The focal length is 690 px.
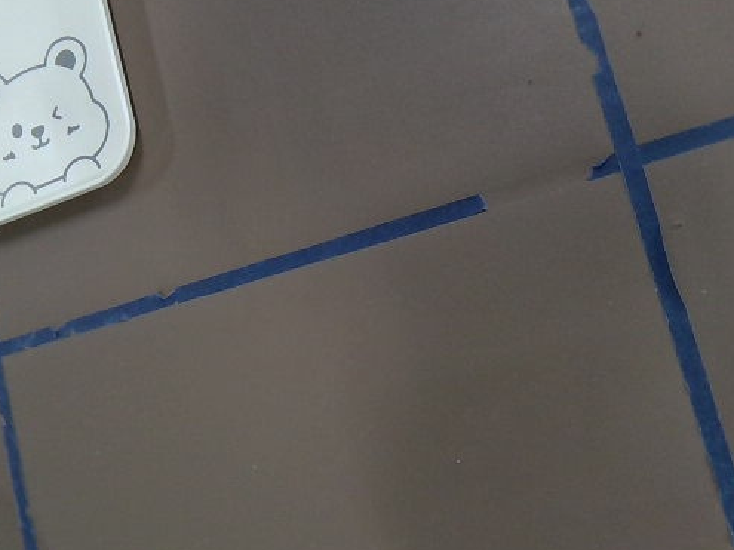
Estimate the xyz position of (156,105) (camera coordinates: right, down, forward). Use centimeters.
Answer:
(-12.8, -10.3, 41.1)

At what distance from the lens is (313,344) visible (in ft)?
1.25

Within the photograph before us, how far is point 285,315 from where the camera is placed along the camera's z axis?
15.14 inches

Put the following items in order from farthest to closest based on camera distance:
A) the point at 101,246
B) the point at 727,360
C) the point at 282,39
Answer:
the point at 101,246 > the point at 282,39 > the point at 727,360

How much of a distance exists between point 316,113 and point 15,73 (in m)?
0.21

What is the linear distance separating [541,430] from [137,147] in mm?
284

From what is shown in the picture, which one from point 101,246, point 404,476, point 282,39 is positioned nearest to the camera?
point 404,476

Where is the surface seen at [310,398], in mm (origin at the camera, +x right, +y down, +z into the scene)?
(-31, 68, 379)

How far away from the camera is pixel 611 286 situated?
33.8cm

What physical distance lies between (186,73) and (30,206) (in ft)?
0.43

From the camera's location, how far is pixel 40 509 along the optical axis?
42.7 centimetres

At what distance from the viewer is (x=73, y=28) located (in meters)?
0.43

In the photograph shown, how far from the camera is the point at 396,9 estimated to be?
0.37 m

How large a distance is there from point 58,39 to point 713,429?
0.43 metres

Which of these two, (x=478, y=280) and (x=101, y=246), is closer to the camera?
(x=478, y=280)

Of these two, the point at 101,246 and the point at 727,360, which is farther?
the point at 101,246

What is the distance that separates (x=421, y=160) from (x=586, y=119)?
0.277 feet

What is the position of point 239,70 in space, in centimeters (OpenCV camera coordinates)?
(-7.5, -12.0, 39.6)

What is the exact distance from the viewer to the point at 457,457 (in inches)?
14.05

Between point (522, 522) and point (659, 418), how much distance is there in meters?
0.08

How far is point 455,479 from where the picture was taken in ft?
1.17

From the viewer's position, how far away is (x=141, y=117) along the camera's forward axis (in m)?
0.41

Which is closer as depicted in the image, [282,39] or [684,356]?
[684,356]
